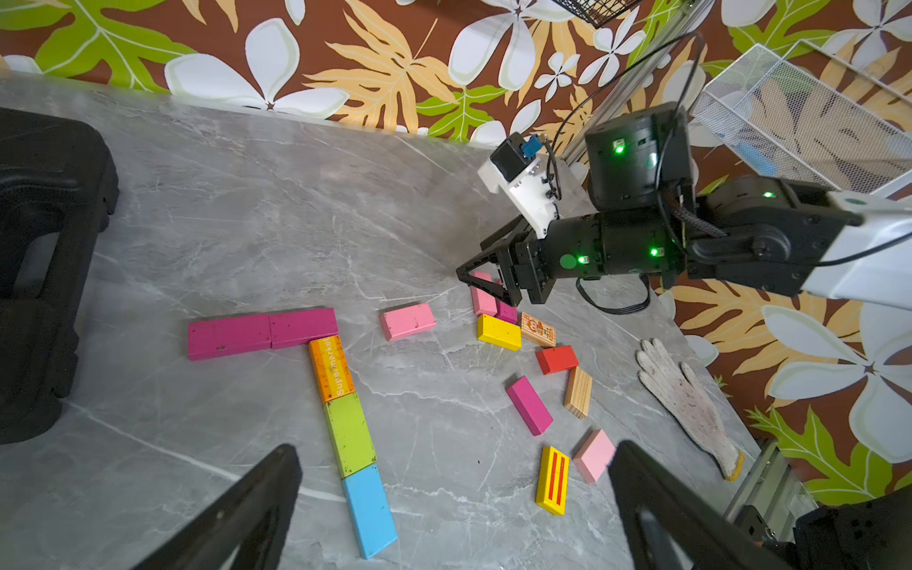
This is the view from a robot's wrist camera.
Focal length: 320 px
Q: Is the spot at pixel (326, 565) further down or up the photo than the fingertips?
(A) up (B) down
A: B
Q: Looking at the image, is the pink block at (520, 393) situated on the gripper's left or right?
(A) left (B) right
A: B
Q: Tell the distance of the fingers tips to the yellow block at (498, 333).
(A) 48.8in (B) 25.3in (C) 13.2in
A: C
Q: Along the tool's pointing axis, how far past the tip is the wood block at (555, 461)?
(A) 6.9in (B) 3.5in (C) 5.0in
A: A
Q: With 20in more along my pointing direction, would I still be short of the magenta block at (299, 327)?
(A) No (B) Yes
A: A
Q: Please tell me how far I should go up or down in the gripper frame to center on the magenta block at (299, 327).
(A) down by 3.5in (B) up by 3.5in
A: A
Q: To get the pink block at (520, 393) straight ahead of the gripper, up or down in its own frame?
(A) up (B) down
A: B
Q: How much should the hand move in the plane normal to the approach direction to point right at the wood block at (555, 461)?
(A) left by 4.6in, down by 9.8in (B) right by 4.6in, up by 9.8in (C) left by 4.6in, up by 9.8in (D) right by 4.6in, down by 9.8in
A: D
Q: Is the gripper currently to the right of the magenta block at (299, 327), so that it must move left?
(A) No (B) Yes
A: B
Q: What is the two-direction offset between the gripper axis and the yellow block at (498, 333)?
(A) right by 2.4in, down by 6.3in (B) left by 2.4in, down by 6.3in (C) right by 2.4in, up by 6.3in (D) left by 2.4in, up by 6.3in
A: A
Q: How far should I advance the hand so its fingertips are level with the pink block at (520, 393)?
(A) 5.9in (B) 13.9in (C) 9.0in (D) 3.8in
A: C
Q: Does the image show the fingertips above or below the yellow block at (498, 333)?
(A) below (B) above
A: A
